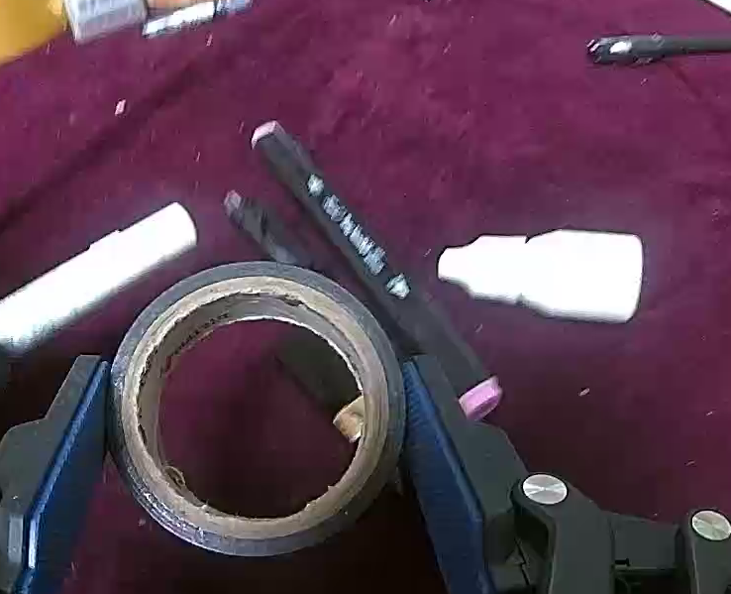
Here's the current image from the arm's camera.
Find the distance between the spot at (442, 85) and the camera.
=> 26.9 cm
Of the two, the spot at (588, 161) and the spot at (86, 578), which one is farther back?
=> the spot at (588, 161)
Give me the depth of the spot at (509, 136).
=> 24.6 cm
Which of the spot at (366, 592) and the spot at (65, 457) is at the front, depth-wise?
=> the spot at (65, 457)
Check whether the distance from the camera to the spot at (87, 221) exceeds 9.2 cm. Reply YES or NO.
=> YES
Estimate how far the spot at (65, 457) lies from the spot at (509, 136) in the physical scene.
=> 21.5 cm
